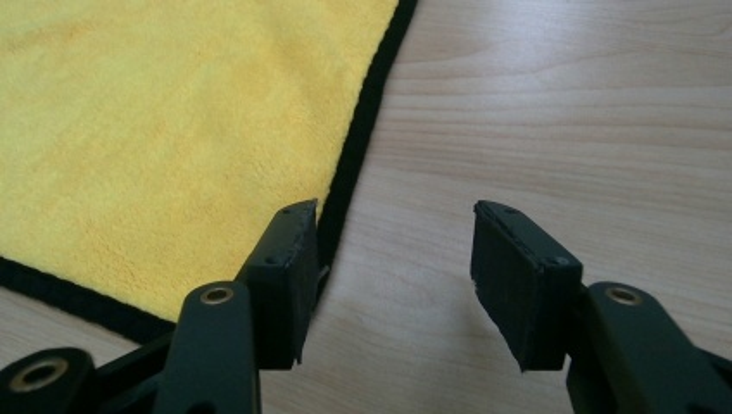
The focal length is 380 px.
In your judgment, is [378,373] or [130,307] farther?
[130,307]

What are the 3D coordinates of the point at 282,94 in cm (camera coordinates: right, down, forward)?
(-4.0, -5.4, 17.9)

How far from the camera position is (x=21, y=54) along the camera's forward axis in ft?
0.740

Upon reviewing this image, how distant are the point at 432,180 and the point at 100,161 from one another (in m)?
0.150

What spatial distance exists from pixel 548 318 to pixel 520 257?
0.012 metres

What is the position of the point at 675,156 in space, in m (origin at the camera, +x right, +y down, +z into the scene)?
(0.114, -0.019, 0.136)

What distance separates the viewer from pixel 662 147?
5.47 inches

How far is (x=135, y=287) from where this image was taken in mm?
137

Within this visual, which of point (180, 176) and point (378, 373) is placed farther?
point (180, 176)

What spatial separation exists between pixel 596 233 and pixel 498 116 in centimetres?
6.0

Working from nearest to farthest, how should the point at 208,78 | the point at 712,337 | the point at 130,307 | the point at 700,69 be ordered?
the point at 712,337 < the point at 130,307 < the point at 700,69 < the point at 208,78

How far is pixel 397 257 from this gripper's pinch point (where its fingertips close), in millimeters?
21

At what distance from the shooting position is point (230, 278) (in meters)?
0.135

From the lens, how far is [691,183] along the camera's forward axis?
0.427 feet

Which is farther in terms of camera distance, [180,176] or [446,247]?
[180,176]

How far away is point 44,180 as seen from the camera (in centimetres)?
17.0

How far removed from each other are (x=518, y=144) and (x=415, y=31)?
0.085m

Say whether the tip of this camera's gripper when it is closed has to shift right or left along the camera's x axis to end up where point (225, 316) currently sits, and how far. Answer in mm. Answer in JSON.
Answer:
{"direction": "left", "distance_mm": 32}

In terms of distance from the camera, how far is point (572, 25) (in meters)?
0.179

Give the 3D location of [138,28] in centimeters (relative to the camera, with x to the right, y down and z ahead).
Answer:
(-13.6, -10.8, 22.4)

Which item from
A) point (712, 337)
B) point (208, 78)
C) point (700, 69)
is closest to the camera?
point (712, 337)

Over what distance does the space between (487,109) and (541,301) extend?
11.0 cm

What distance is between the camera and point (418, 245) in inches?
5.18

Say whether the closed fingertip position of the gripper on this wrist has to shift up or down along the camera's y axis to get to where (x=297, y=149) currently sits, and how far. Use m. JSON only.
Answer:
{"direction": "up", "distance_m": 0.031}

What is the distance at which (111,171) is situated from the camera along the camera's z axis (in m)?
0.167

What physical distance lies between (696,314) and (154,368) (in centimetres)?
14.1

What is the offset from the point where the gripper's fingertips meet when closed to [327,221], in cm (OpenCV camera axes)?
(-2.3, -0.1, 2.9)
